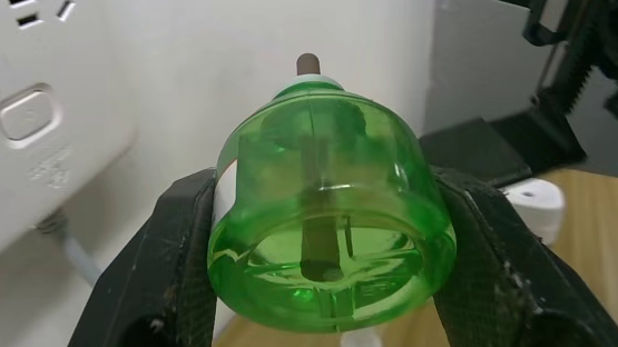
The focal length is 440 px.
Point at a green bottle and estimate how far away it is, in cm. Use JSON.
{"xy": [333, 239], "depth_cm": 7.0}
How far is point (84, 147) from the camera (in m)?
0.155
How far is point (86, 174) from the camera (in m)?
0.157
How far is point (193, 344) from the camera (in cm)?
6.6
